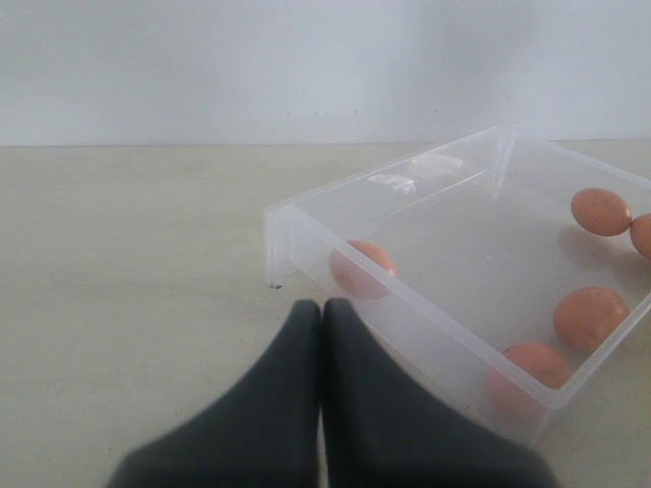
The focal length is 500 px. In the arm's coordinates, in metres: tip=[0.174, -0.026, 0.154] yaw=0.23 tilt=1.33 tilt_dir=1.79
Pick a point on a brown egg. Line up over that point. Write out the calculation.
Brown egg: pixel (591, 312)
Spot straight below the gripper: below the image
Gap right in the image: about 0.164 m
Gap up in the image: about 0.139 m
Image right, in the arm's axes = (cos(yaw), sin(yaw)) = (cos(0.23), sin(0.23)) = (0.974, 0.228)
Image up, in the arm's axes = (-sin(yaw), cos(yaw)) = (-0.228, 0.974)
Move = gap right * image right + gap up * image up = 0.164 * (0.974, 0.228) + 0.139 * (-0.228, 0.974) = (0.128, 0.173) m
Target = tip + move = (0.174, -0.026) + (0.128, 0.173) = (0.302, 0.147) m
Length of the move = sqrt(0.128^2 + 0.173^2) = 0.215 m
Lined up already (within 0.02 m)? 0.215 >= 0.02, so no
